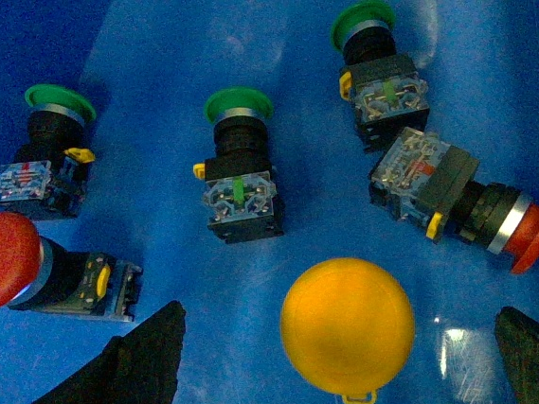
- Putting the yellow button at pixel (x=347, y=324) and the red button at pixel (x=491, y=213) in a lunchbox without changing their sideways order in the image, on which side does the red button at pixel (x=491, y=213) end up: left or right? Return JSON.
- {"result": "right"}
- If someone meant to list the red button at pixel (x=491, y=213) and the yellow button at pixel (x=347, y=324) from left to right but mistakenly went right to left, which would they name first, the red button at pixel (x=491, y=213) or the yellow button at pixel (x=347, y=324)? Return JSON.
- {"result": "the red button"}
- Scanning this photo from bottom to top, which of the red button at pixel (x=491, y=213) or the yellow button at pixel (x=347, y=324) do you reach last? Return JSON.
- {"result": "the red button"}
- Suppose the image is rotated 180 degrees. Which of the red button at pixel (x=491, y=213) or the yellow button at pixel (x=347, y=324) would end up nearer the top edge? Return JSON.
- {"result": "the yellow button"}
